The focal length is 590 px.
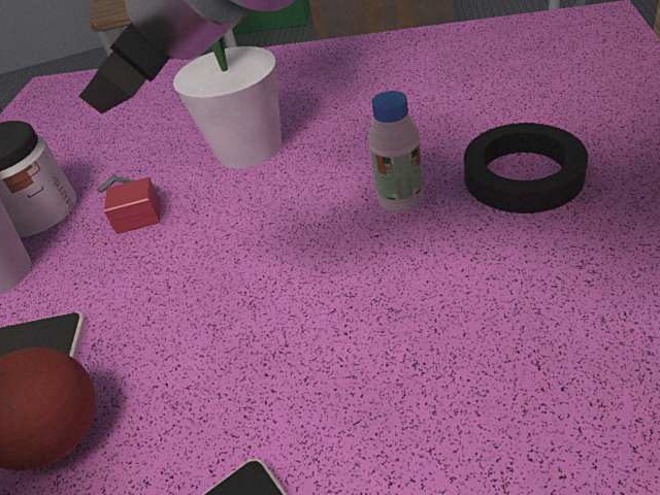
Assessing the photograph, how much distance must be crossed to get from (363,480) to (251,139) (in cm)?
37.7

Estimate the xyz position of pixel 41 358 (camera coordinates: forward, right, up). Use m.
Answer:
(0.403, -0.192, -0.074)

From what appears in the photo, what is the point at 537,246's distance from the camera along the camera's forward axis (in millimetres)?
492

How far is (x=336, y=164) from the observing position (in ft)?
2.066

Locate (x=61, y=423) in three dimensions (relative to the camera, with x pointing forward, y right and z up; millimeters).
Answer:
(389, -173, -114)

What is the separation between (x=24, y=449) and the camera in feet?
1.247

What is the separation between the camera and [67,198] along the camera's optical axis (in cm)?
63.6

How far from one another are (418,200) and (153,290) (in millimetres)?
255

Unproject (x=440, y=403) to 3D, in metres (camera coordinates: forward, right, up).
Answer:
(0.403, 0.076, -0.106)

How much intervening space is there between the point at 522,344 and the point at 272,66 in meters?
0.368

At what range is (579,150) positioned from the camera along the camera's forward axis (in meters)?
0.538

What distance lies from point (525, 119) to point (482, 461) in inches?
15.52

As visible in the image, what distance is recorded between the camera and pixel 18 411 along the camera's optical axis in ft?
1.236

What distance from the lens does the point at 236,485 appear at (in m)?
0.378

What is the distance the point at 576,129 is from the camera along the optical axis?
602 millimetres

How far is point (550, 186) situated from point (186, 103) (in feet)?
1.189

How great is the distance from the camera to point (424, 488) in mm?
363
